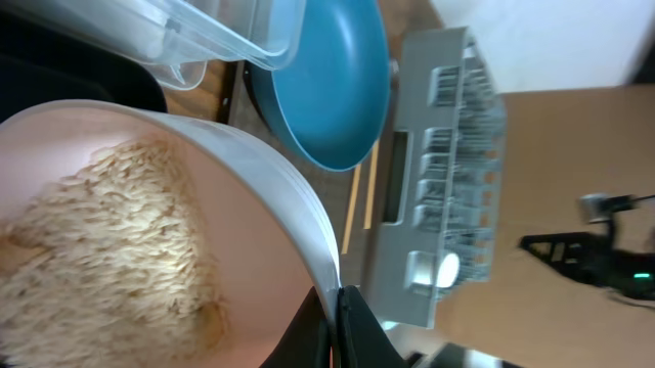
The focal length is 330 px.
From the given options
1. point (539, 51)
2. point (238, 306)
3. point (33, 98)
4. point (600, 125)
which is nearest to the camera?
point (238, 306)

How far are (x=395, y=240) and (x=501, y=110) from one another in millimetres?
577

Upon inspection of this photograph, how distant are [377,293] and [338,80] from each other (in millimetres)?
329

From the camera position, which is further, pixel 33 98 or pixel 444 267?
pixel 444 267

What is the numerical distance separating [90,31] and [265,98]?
11.9 cm

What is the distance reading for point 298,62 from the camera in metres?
0.339

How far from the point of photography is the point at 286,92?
0.328m

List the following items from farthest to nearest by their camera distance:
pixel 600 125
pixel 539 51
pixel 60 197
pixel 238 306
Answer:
pixel 600 125
pixel 539 51
pixel 238 306
pixel 60 197

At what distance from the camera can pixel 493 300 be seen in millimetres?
1016

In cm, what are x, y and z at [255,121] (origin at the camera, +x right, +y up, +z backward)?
(-6.8, 5.8, -30.1)

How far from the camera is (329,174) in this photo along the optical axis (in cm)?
40.5

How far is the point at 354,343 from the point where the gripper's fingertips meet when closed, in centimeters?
3.5

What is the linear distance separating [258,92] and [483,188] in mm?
800

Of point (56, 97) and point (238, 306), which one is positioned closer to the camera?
point (238, 306)

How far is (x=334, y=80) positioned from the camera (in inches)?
15.45

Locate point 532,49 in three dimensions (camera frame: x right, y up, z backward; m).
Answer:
(0.475, 0.318, -0.773)

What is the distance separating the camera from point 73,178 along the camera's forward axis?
119 mm

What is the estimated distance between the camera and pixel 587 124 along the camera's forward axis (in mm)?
912

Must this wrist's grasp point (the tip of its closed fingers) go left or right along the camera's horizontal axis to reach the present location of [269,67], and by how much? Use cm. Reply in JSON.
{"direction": "left", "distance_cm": 3.2}

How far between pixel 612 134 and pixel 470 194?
0.409m

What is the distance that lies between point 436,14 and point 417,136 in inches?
12.55

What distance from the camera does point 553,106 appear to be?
3.161 feet

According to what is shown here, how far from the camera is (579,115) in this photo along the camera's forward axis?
0.924 m

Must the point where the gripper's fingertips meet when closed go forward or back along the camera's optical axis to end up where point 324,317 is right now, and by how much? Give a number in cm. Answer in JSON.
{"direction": "back", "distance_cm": 2.3}

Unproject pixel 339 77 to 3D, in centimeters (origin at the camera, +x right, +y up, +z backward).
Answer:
(1.1, 12.9, -39.7)

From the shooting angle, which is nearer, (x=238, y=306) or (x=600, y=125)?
(x=238, y=306)

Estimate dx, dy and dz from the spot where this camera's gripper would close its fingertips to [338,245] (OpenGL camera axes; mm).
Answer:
(11, -46, -341)
